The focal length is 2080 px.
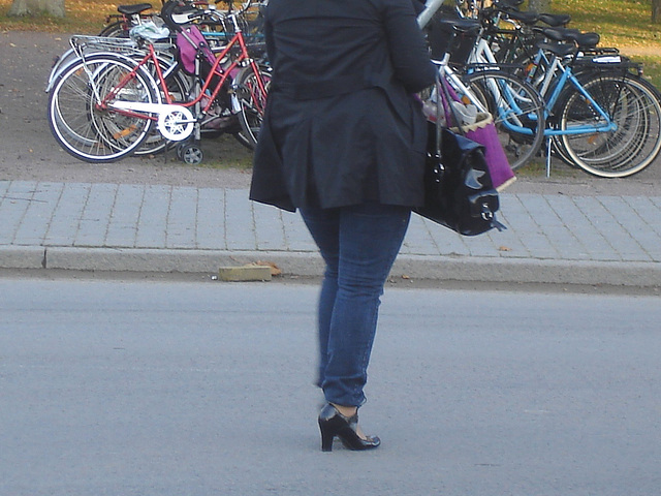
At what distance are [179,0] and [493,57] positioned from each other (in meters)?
2.98

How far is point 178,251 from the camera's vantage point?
1306cm

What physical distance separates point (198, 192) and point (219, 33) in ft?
10.0

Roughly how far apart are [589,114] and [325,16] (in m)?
11.9

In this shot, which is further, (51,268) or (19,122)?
(19,122)

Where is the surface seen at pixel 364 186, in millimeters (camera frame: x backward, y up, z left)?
(-6770, 200, -109)

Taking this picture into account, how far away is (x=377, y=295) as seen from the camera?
7.22m

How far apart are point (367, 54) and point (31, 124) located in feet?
47.2

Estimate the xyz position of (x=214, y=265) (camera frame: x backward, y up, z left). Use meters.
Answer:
(-13.05, -0.11, 0.73)

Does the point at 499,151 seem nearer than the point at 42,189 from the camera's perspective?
Yes

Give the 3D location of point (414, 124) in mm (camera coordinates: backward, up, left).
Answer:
(-6879, 408, -278)

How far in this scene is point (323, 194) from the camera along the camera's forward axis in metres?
6.81

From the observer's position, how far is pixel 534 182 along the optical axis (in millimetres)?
17812

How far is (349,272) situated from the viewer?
23.3 feet

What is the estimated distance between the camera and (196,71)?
17594mm

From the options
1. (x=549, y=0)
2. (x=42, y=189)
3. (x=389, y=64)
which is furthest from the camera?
(x=549, y=0)

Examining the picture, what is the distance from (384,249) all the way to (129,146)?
1069 cm

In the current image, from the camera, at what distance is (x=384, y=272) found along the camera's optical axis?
7.17m

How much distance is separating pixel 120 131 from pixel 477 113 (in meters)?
10.4

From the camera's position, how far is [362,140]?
6.70 m

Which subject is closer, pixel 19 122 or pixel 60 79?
pixel 60 79

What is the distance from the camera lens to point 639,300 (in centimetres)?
1284

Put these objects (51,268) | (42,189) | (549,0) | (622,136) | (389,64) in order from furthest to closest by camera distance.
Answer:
(549,0) → (622,136) → (42,189) → (51,268) → (389,64)
